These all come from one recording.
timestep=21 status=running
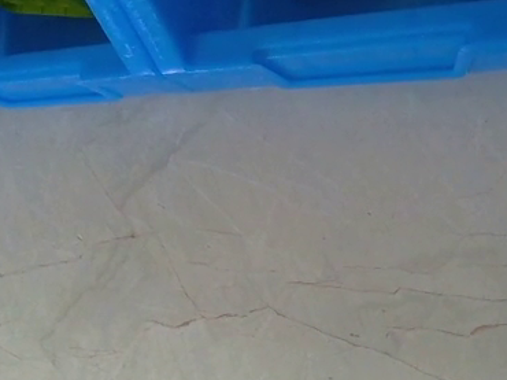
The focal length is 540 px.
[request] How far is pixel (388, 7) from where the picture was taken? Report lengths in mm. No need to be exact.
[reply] about 237 mm
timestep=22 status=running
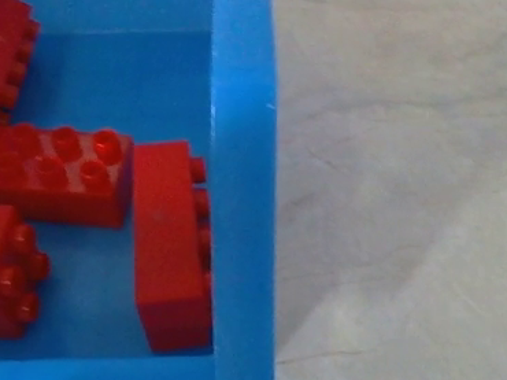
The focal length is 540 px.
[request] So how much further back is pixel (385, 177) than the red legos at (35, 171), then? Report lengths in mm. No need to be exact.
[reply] about 32 mm
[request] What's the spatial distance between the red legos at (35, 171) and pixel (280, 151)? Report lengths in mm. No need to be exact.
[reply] about 101 mm
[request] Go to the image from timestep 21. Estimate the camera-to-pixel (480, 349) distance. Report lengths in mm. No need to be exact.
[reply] about 216 mm
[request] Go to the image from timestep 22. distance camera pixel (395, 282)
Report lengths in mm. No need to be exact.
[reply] about 193 mm
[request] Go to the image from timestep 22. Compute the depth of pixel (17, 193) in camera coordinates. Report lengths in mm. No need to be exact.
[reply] about 193 mm
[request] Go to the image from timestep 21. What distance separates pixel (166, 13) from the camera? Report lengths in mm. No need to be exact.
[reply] about 197 mm
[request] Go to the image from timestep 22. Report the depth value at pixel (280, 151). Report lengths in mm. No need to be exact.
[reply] about 238 mm
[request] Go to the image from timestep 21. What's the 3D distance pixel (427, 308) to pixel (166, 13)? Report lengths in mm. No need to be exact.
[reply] about 156 mm
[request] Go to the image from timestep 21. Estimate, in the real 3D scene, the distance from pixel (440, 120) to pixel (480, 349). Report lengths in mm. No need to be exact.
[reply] about 97 mm
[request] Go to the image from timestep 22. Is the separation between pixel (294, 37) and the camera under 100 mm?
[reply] no
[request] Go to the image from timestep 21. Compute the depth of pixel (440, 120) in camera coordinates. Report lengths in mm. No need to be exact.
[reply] about 229 mm
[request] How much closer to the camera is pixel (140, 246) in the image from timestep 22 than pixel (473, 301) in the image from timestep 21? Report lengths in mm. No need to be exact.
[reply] 57 mm
